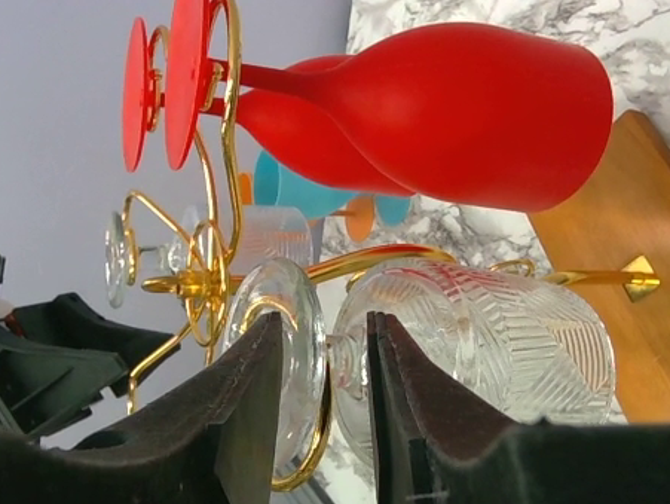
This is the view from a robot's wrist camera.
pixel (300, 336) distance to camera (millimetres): 146
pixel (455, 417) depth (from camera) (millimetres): 79
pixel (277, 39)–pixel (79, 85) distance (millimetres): 281
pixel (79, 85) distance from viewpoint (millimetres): 755
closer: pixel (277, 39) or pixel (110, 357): pixel (110, 357)
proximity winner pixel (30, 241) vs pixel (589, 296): pixel (589, 296)
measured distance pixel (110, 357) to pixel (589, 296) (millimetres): 345
